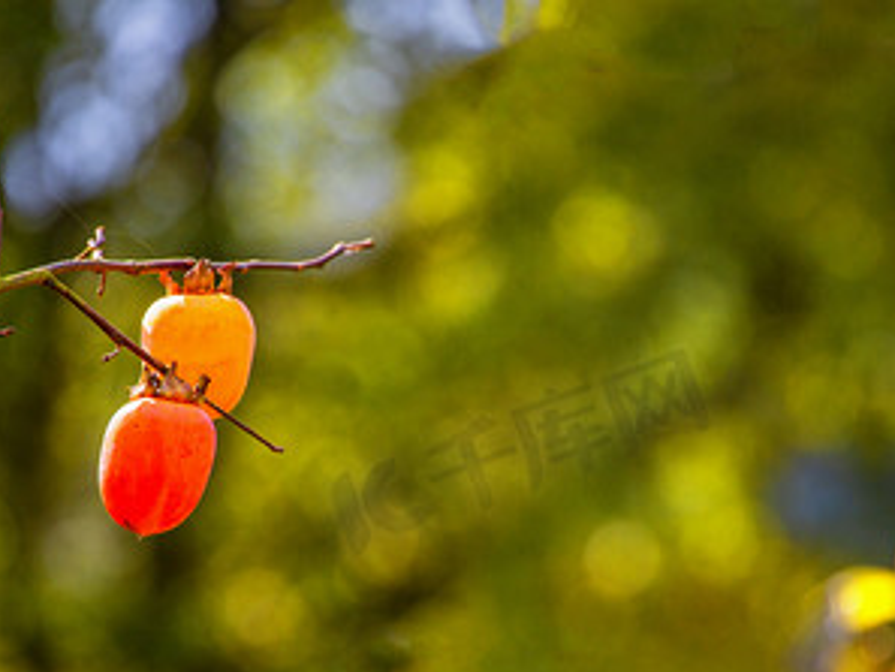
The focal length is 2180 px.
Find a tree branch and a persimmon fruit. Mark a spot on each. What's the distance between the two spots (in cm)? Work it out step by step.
Tree branch: pixel (152, 360), depth ≈ 95.3 cm
Persimmon fruit: pixel (155, 462), depth ≈ 94.7 cm
Offset across the image ≈ 4.5 cm
Depth offset = 95.3 - 94.7 = 0.6 cm
Distance = sqrt(offset across the image^2 + depth offset^2) = sqrt(4.5^2 + 0.6^2) = 4.5 cm
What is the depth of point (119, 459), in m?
0.95
